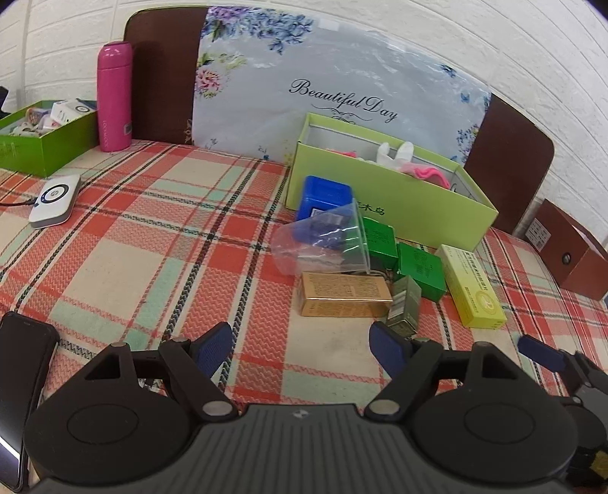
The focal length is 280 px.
| the gold rectangular carton located at column 344, row 300 measured width (cm) | 3.8 |
| the gold rectangular carton located at column 344, row 300 z distance from camera (cm) | 23.4 |
